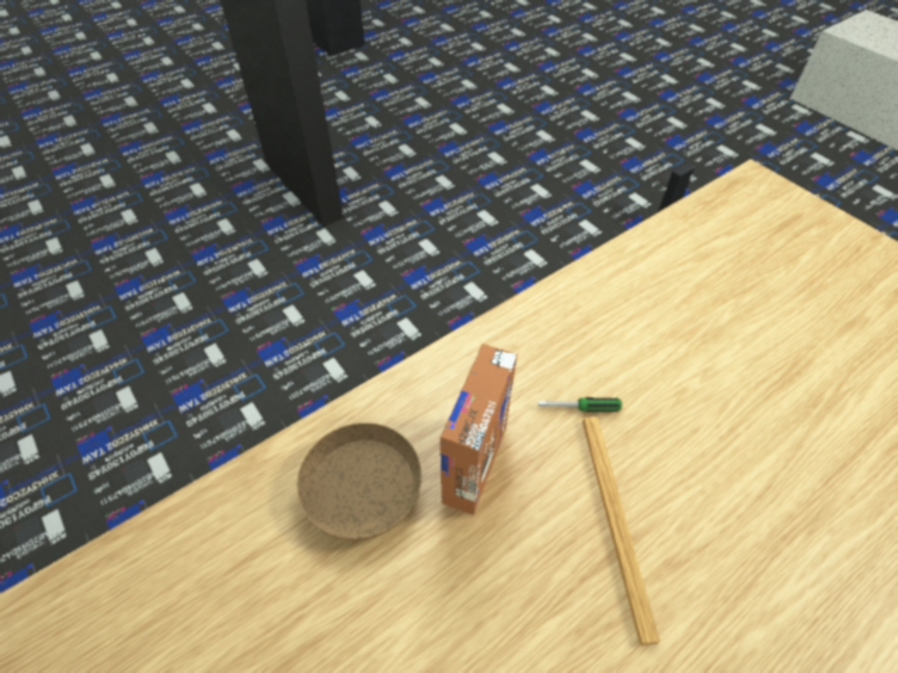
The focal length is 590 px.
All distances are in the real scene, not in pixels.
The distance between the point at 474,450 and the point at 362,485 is 0.19 m.
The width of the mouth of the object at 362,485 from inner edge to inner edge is 0.14 m.
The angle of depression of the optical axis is 52°.
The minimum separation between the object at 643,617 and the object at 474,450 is 0.10 m.
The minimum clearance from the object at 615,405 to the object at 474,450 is 0.05 m.
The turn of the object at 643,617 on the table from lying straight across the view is 85°.
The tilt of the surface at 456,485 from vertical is 0°.
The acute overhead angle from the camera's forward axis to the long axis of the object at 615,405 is 89°.
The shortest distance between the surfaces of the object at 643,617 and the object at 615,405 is 0.01 m.
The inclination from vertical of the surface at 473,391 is 90°.
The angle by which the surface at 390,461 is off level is 0°.
